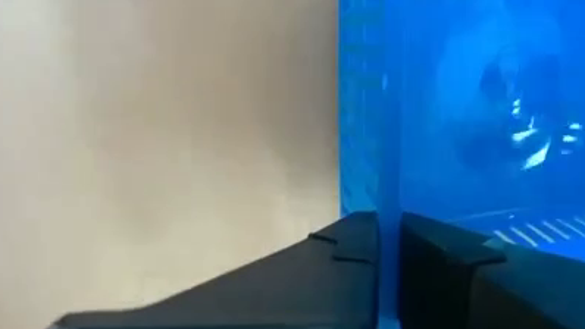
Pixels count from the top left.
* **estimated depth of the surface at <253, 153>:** 174 millimeters
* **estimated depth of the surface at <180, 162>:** 168 millimeters
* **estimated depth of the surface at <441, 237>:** 76 millimeters
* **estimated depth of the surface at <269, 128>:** 173 millimeters
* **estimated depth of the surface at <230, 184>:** 175 millimeters
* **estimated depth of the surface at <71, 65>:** 150 millimeters
